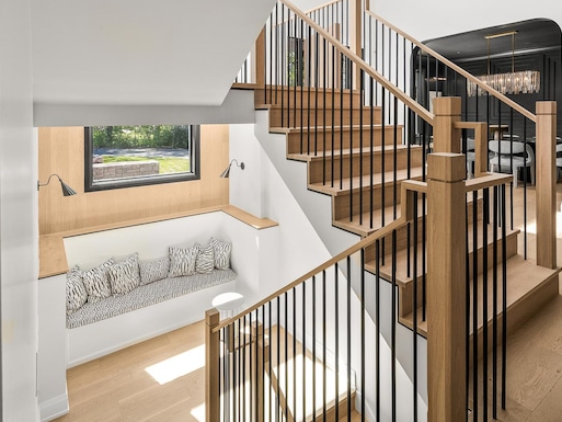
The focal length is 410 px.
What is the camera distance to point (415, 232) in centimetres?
165

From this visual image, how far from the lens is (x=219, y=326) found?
10.1 ft

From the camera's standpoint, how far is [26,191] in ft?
3.22

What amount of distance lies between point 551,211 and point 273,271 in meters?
3.23

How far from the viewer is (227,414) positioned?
332cm

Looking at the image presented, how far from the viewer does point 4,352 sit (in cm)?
53

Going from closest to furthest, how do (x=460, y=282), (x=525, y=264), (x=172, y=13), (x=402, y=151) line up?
(x=460, y=282)
(x=172, y=13)
(x=525, y=264)
(x=402, y=151)

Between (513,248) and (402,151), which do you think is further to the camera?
(402,151)

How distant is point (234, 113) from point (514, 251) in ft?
7.70

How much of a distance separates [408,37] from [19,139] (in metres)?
3.67

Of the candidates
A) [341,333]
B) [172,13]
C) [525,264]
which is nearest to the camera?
[172,13]

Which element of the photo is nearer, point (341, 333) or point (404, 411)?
point (404, 411)

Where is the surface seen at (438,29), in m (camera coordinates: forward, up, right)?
(5.22, 2.40, 2.08)

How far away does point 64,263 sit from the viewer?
3.67 metres

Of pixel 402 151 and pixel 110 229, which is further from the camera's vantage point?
pixel 110 229

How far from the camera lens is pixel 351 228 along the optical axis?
2367 millimetres

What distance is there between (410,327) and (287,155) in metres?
1.48

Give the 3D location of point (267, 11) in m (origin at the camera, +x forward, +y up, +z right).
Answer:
(2.20, 1.09, -0.07)

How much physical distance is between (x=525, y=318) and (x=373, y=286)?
825 mm

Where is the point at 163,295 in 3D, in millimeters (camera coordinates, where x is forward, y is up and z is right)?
(4831, -987, -1372)

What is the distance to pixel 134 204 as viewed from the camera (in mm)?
5290

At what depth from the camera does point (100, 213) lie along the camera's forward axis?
5.05m

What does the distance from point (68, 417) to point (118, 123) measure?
253 centimetres
